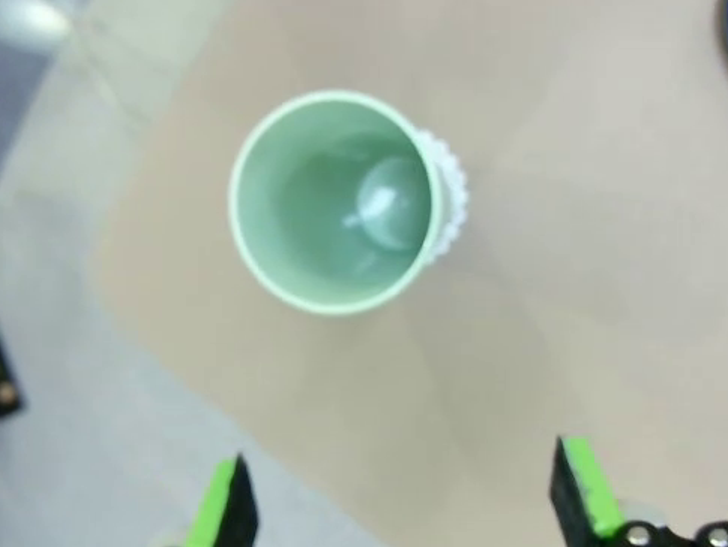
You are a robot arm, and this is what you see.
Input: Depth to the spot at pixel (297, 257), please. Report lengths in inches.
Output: 10 in
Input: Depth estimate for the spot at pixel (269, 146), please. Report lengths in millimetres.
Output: 226 mm
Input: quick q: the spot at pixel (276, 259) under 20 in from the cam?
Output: Yes
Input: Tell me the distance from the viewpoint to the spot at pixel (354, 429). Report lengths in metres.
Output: 0.39 m
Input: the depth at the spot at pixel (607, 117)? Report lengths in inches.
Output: 13 in
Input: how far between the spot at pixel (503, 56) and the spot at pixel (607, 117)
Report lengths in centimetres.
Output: 8 cm
